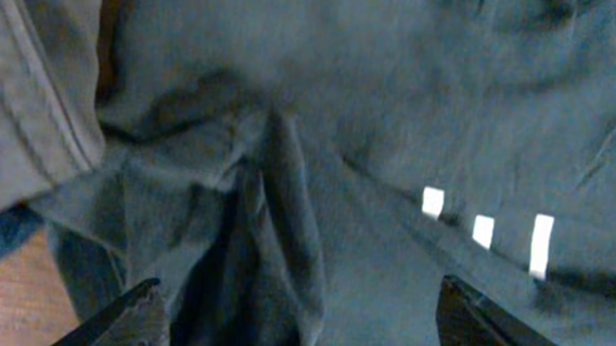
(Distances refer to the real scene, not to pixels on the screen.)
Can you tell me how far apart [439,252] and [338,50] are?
101 mm

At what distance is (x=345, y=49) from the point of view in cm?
18.0

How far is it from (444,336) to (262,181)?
76mm

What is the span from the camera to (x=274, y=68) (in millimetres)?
168

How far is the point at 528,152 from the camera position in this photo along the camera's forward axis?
0.213m

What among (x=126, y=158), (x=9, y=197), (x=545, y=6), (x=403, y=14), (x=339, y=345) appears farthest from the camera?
(x=545, y=6)

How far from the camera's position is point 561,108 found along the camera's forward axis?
0.221 meters

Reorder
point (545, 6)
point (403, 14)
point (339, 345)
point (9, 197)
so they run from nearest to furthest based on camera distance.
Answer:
point (9, 197) < point (339, 345) < point (403, 14) < point (545, 6)

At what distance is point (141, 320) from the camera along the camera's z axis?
0.270ft

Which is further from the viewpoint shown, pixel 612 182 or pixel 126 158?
pixel 612 182

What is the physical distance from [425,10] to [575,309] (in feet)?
0.543

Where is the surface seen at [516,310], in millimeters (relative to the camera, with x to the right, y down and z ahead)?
(100, 66, 198)

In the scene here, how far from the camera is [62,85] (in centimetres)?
8.8

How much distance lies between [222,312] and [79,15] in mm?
102

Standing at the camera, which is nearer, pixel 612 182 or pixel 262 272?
pixel 262 272

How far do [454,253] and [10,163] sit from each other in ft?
0.568

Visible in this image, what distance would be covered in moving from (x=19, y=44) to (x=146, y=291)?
0.187 feet

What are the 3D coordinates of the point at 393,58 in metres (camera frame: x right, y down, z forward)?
(0.040, -0.053, 0.187)

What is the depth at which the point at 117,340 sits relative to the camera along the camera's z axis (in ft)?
0.239

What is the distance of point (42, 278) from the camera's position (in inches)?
5.47

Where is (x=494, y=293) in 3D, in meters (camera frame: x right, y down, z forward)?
(0.089, 0.058, 0.197)

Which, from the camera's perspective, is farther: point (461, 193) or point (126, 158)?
point (461, 193)

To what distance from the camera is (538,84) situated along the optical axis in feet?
0.711
